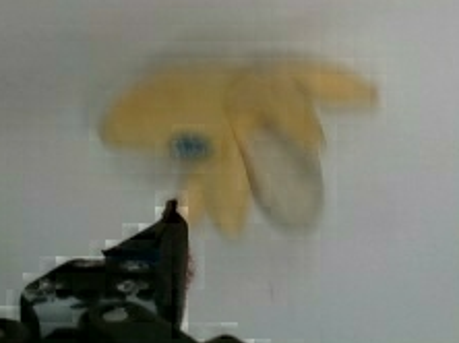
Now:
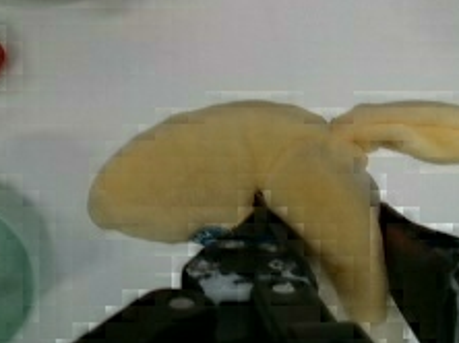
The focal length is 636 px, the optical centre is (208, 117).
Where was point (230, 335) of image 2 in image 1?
on the gripper
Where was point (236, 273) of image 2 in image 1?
on the gripper
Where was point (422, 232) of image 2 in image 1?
on the gripper
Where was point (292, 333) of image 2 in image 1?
on the gripper
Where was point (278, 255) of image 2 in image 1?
on the gripper
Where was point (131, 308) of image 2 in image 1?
on the gripper
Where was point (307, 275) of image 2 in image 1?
on the gripper
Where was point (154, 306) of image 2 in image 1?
on the gripper
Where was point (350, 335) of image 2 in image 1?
on the gripper
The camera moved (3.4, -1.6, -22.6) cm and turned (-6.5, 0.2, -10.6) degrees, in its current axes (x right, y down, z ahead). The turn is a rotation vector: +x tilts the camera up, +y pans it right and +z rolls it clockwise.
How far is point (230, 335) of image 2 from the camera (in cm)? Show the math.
Same point in image 1: it moves with the camera, so can't triangulate
Estimated depth: about 10.7 cm
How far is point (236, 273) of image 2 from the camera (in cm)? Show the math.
Same point in image 1: it moves with the camera, so can't triangulate
Estimated depth: about 12.5 cm
